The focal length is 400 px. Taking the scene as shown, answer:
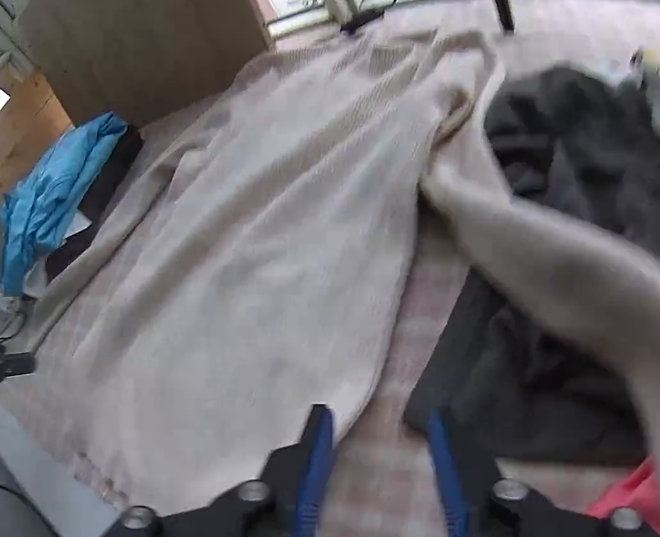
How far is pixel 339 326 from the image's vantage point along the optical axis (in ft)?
0.74

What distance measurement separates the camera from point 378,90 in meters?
0.34

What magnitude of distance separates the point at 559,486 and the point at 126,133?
665mm

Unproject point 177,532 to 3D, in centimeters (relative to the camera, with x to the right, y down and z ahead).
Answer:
(-3.4, 5.3, 6.5)

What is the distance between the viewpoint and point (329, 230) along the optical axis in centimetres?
27.1

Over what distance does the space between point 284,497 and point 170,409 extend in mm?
213

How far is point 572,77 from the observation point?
216 millimetres

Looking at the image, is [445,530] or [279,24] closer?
[445,530]

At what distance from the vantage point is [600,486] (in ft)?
0.40

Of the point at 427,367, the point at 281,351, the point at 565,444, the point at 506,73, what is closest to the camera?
the point at 565,444

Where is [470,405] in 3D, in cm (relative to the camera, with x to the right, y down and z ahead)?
(6.5, 6.4, 16.8)

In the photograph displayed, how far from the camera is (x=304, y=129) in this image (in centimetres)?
35.6

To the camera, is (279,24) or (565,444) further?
(279,24)

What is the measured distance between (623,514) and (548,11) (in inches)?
19.03

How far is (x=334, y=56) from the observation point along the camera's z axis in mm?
425

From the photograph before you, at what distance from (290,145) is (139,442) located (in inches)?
10.99

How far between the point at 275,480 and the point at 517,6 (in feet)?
1.68

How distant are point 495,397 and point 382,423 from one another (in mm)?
58

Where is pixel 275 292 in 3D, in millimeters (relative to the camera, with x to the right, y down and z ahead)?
(-36, 15, 262)

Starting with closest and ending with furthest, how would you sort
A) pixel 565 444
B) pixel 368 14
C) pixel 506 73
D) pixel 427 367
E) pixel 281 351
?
pixel 565 444, pixel 427 367, pixel 281 351, pixel 506 73, pixel 368 14

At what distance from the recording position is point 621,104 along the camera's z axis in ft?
0.64

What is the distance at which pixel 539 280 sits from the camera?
0.546 feet

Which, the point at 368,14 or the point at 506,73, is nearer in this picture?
the point at 506,73
